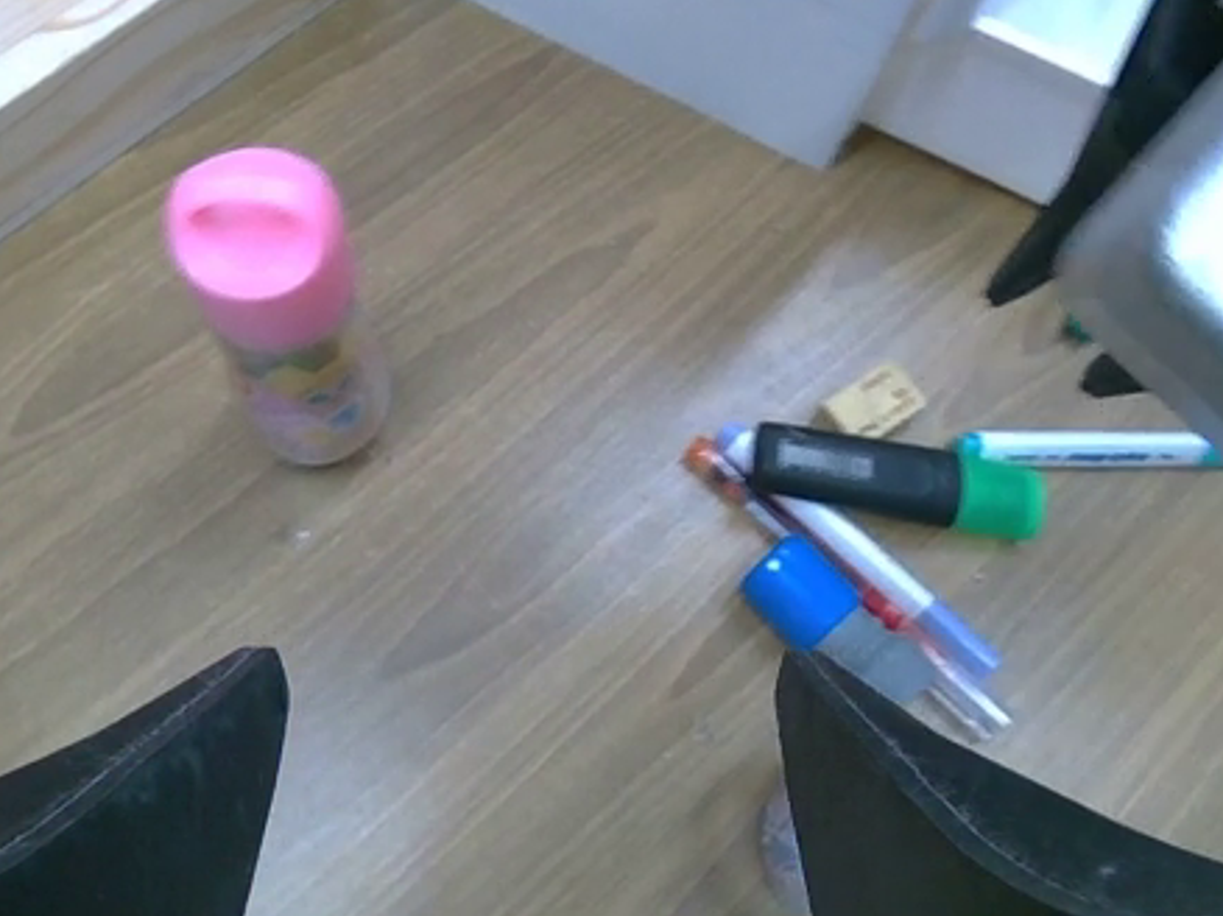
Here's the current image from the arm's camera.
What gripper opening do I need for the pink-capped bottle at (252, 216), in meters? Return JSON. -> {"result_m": 0.039}
